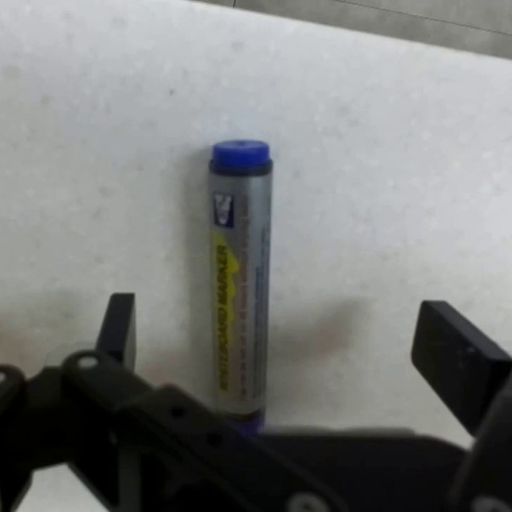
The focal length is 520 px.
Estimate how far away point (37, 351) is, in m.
0.191
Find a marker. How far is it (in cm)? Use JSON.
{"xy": [239, 164], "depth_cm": 14.6}
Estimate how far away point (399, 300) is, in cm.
18.2
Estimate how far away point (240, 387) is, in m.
0.176
